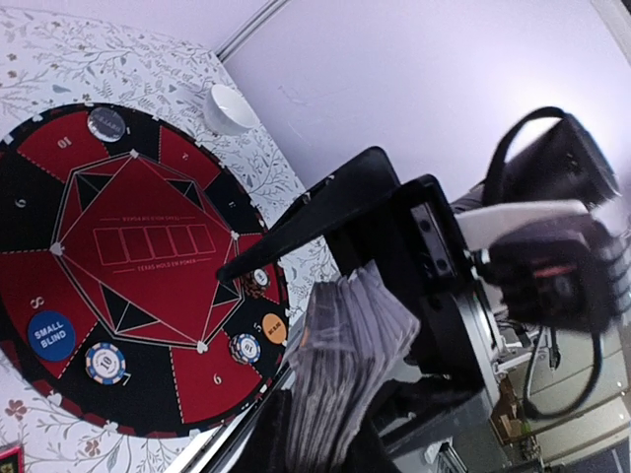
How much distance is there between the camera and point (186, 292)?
401 mm

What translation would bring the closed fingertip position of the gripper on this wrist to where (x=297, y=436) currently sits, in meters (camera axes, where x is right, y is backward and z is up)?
(-0.004, 0.029, 0.007)

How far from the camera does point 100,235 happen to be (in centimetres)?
33.5

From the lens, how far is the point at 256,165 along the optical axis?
0.711 metres

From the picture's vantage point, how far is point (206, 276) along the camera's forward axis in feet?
1.453

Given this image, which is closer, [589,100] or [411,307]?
[411,307]

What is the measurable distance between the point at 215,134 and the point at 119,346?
465 mm

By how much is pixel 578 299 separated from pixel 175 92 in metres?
0.695

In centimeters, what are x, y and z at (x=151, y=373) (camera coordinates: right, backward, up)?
(-17.0, -30.6, -14.9)

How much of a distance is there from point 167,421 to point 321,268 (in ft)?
1.544

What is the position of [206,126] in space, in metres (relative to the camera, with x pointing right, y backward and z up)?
(-0.212, -0.626, 0.211)

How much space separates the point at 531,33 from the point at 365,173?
31.90 inches

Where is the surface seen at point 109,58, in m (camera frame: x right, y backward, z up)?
(-0.365, -0.473, 0.312)

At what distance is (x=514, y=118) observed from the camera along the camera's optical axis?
26.11 inches

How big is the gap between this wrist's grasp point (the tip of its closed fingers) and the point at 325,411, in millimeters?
29

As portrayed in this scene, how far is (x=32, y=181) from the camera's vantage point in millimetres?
282

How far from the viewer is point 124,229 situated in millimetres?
368

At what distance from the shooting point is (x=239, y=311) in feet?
1.501

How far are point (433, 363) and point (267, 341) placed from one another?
33.8 centimetres

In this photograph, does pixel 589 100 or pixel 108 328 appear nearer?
pixel 108 328

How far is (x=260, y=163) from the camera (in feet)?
2.391

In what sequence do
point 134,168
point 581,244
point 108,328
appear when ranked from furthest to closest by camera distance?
point 134,168 > point 108,328 > point 581,244

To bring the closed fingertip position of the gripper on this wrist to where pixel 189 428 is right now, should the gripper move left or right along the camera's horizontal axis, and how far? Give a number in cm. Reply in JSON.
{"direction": "left", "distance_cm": 13.3}

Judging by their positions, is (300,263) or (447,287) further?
(300,263)

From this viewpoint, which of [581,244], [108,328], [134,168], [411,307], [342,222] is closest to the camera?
[581,244]

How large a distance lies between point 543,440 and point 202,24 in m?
5.937

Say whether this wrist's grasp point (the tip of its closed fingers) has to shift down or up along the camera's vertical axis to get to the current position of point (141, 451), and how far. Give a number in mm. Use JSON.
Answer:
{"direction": "down", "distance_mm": 161}
